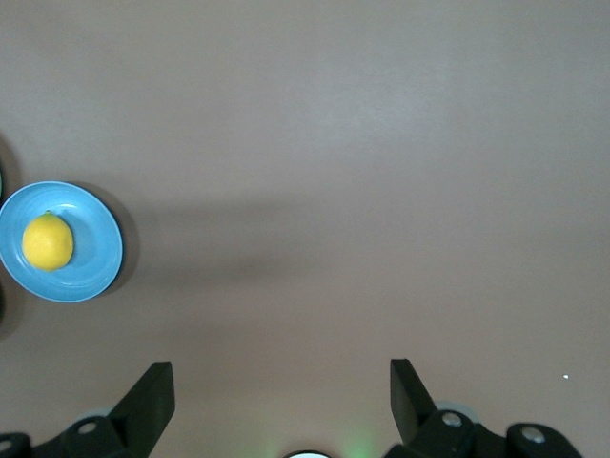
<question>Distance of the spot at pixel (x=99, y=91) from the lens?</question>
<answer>55.3 centimetres.</answer>
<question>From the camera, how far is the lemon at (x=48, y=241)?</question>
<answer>Its depth is about 54.4 centimetres.</answer>
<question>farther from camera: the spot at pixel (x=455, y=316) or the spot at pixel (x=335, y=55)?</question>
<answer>The farther one is the spot at pixel (x=455, y=316).</answer>
